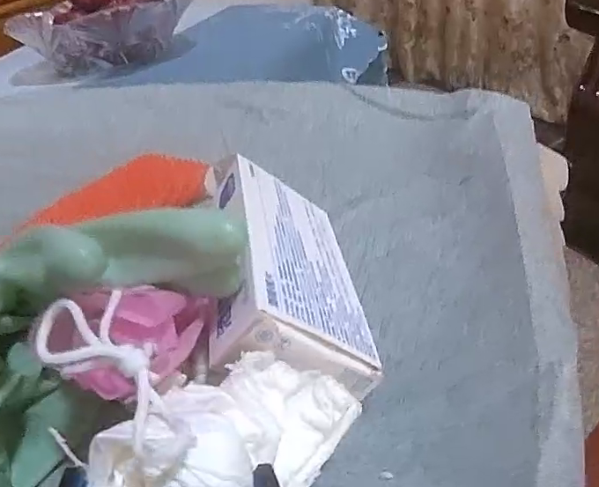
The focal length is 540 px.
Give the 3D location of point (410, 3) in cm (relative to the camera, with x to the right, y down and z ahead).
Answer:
(52.1, -103.2, 214.2)

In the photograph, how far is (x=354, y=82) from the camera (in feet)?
3.00

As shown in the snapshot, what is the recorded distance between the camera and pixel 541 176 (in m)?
0.31

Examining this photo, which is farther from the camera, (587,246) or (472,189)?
(587,246)

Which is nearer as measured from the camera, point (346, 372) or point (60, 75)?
point (346, 372)

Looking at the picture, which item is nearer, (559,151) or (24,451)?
(24,451)

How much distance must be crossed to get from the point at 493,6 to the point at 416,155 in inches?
75.67

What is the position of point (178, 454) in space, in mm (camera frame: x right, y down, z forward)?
(-25, 45, 107)

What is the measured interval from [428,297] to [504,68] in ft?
6.75

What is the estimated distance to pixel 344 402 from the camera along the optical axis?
0.570ft

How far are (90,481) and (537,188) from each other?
28.0cm

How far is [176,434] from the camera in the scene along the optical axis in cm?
11.1

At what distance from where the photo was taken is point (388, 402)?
0.20m

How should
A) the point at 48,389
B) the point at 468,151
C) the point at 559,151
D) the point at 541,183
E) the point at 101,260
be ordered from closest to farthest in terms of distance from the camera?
the point at 101,260, the point at 48,389, the point at 541,183, the point at 468,151, the point at 559,151

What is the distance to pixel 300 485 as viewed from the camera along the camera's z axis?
14.6 cm

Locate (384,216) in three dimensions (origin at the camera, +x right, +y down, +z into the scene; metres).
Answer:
(0.048, -0.016, 0.305)

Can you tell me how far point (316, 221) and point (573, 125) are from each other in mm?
1099

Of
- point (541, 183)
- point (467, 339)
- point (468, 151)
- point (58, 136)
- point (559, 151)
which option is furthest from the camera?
point (559, 151)

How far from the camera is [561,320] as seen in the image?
21.0 cm

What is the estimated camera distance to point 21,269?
0.14 metres

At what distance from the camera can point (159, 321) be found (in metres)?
0.15

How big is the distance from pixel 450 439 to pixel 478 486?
0.075ft
